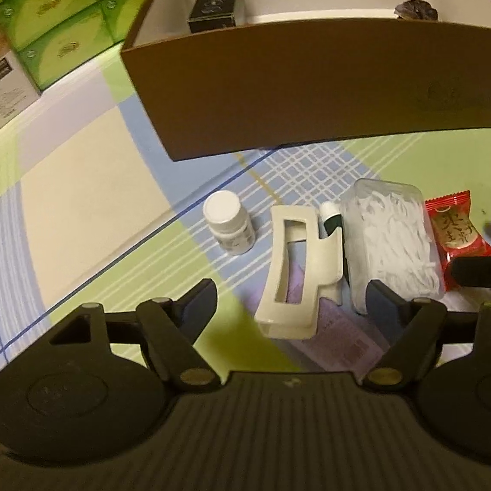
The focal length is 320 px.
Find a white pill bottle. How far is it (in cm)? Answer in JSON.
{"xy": [228, 219], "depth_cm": 19.0}
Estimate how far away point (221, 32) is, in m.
0.166
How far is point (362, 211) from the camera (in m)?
0.201
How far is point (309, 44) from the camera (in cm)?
18.2
